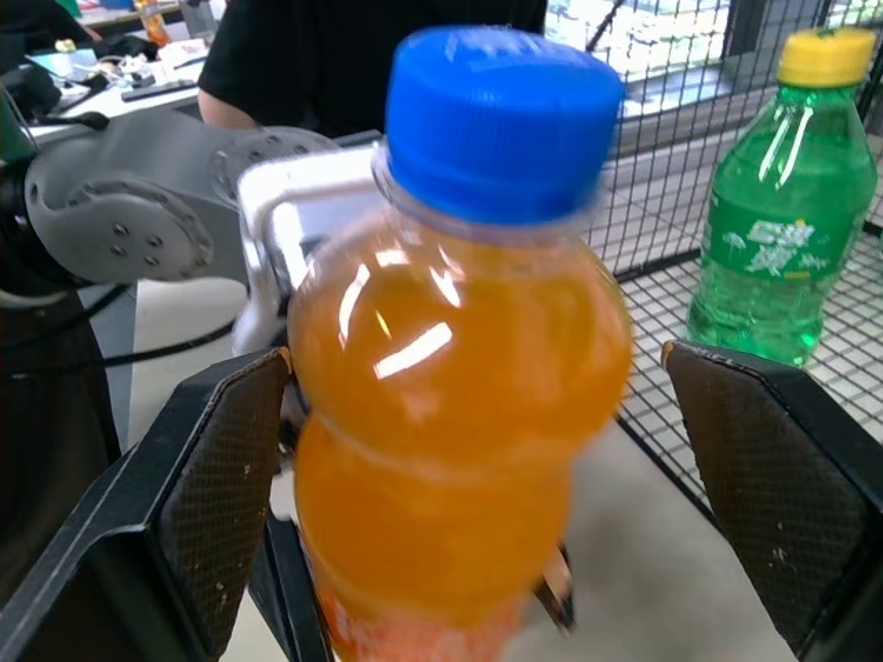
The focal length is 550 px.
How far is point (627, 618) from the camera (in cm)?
18.7
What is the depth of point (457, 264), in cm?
7.4
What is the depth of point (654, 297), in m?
0.344
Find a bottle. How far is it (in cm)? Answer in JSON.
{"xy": [461, 334], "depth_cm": 7.3}
